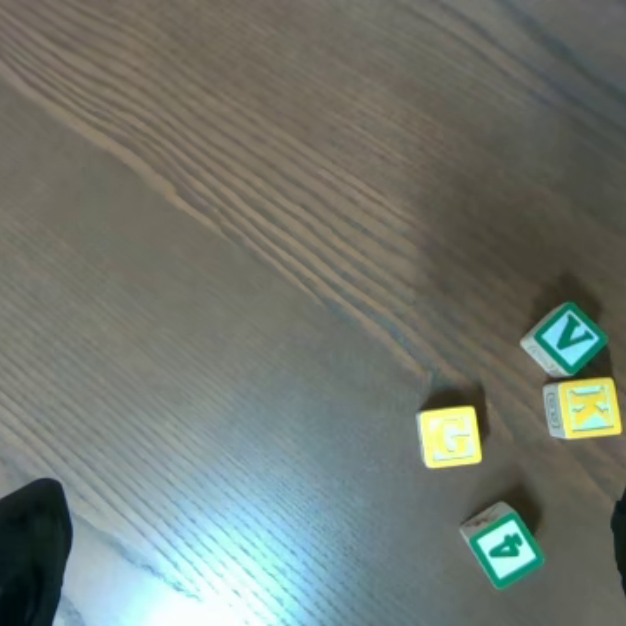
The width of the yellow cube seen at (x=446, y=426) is 1.2 in.
